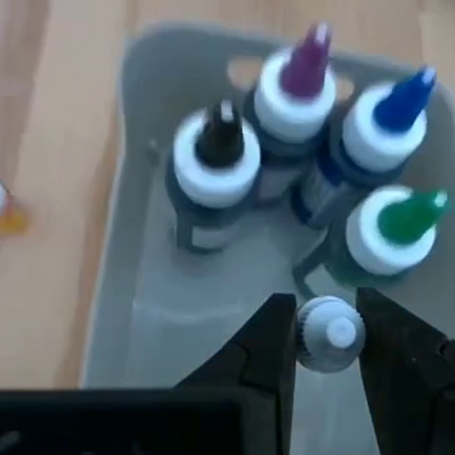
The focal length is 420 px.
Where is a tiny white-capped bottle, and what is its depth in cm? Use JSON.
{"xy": [330, 321], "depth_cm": 9.8}
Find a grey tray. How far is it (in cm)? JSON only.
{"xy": [176, 296], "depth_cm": 20.9}
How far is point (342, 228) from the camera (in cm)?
14.7
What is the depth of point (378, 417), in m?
0.085
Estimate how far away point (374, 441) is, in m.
0.213
